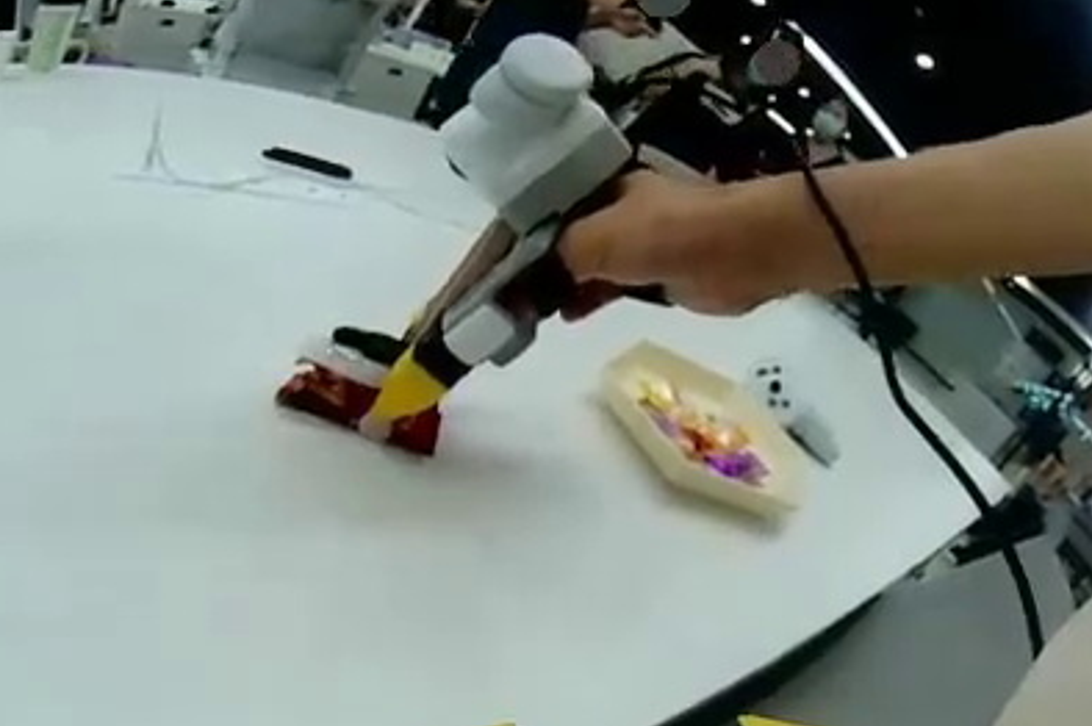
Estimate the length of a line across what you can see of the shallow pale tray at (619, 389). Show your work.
True size ≈ 20.6 cm
Opposite edges: (624, 352), (786, 515)
Size in pixels = sqrt((786 - 624)^2 + (515 - 352)^2) = 230 px
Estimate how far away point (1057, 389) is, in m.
4.036
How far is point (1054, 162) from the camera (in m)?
0.181
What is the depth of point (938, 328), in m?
4.655
